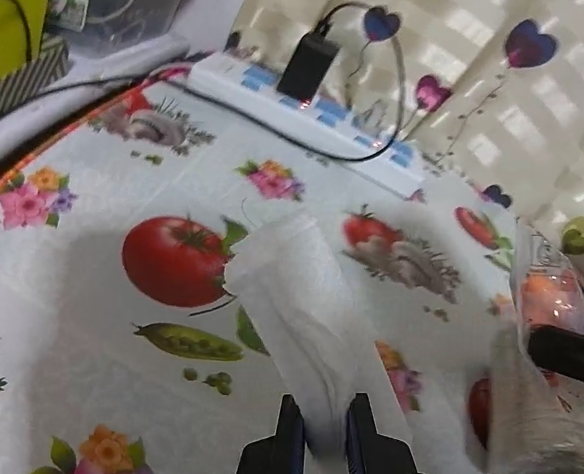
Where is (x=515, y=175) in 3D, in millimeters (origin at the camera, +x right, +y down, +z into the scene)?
(300, -94, 490)

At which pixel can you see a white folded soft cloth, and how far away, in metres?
(298, 308), 0.109 metres

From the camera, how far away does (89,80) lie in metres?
0.34

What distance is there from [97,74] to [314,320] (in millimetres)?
363

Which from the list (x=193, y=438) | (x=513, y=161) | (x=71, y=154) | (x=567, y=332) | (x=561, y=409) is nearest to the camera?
(x=567, y=332)

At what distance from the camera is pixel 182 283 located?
22.1 cm

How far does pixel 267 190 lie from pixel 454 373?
0.20 m

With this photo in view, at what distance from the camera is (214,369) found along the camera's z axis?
0.19 metres

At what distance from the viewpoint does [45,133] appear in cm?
28.0

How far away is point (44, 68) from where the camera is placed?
28.8 centimetres

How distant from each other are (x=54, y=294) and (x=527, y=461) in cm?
27.4

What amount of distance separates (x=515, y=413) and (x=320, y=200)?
0.22m

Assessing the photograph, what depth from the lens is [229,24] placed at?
19.04 inches

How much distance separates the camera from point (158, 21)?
0.45 m

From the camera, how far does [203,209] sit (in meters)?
0.27

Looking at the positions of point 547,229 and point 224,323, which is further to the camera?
point 547,229

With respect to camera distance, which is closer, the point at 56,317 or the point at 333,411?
the point at 333,411

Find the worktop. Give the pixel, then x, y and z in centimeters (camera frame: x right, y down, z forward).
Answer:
(58, 381), at (-10.8, 6.1, 15.4)

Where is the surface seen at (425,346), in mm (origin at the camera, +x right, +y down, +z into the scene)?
(94, 75, 265)
